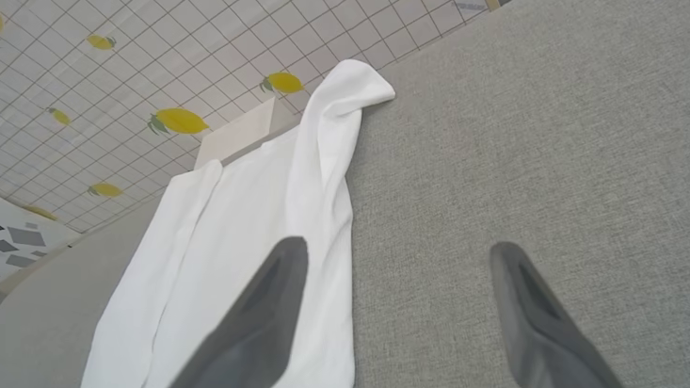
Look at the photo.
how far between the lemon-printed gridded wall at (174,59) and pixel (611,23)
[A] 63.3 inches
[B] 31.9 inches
B
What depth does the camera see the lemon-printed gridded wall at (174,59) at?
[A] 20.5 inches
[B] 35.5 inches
B
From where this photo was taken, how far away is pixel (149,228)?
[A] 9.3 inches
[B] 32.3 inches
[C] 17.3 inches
C
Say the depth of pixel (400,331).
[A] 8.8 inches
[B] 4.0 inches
A
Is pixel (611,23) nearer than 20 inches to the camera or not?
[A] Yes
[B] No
A
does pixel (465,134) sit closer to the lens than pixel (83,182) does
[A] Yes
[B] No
A
